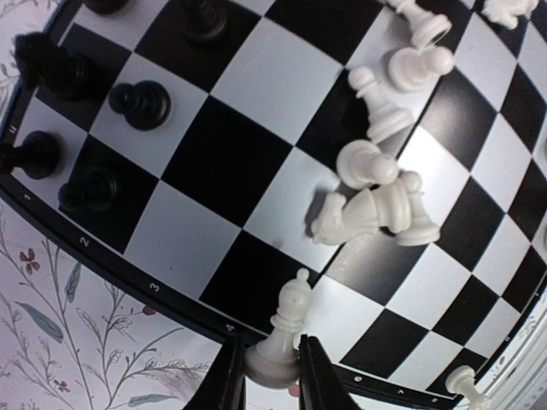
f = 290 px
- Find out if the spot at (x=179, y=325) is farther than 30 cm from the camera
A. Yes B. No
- B.
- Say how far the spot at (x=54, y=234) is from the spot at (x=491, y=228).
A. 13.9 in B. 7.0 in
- B.
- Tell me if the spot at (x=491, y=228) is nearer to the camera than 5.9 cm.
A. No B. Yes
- A.
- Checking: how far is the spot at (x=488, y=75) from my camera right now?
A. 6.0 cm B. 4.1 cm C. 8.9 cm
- C.
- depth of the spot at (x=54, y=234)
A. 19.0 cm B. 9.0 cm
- B.
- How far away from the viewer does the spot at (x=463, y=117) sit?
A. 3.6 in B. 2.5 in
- A.
